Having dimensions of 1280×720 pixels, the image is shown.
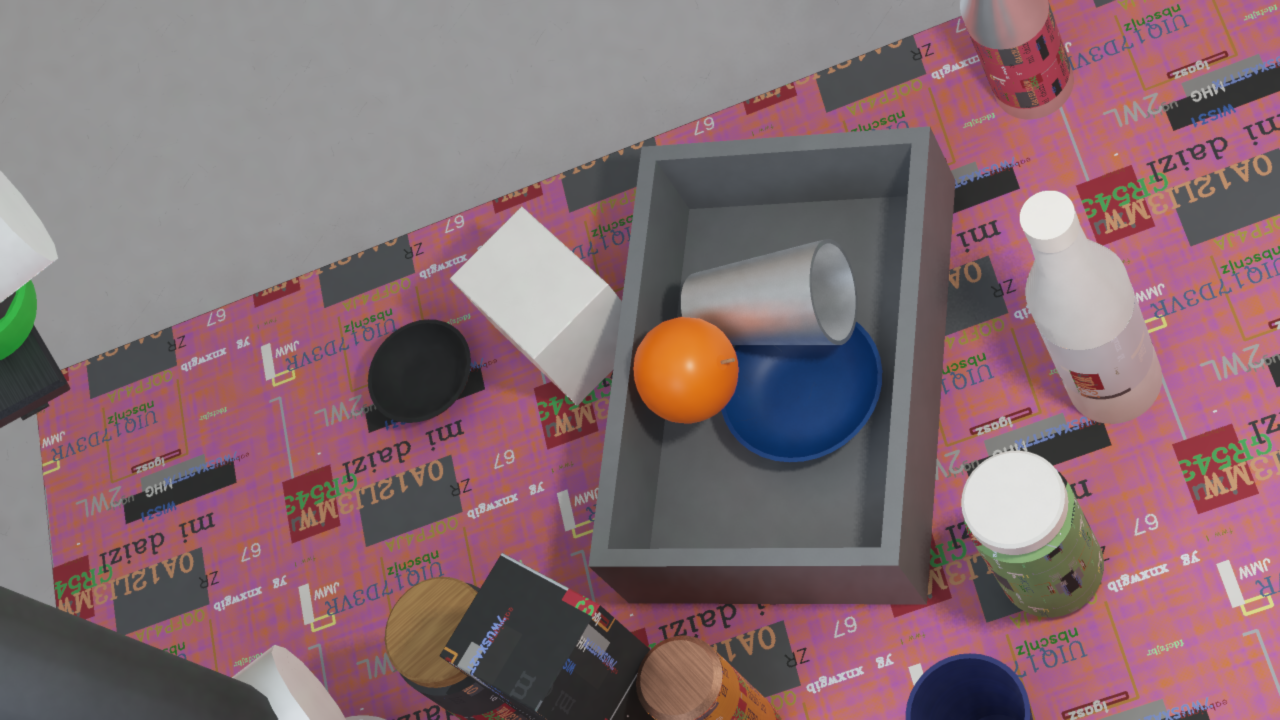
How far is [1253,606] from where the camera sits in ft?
4.531

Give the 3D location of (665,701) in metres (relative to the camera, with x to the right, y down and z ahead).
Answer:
(0.015, 0.197, 1.338)

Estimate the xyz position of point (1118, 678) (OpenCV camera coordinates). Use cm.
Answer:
(28.7, 19.1, 139.1)

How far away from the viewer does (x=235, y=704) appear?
50.82 inches

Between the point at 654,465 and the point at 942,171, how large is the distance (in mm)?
273

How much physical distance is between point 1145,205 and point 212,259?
5.416 feet

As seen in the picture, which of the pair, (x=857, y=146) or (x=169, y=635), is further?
(x=169, y=635)

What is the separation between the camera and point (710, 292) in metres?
1.505

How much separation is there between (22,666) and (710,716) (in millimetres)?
427

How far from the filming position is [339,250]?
9.361ft

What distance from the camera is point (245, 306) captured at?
5.668ft

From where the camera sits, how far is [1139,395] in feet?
4.697

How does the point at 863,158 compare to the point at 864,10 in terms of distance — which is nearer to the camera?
the point at 863,158

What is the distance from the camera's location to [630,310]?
4.998 ft

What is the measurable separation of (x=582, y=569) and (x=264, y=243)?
1.450 m

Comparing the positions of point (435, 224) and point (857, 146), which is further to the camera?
point (435, 224)

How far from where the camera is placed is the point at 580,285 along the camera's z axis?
1.537m

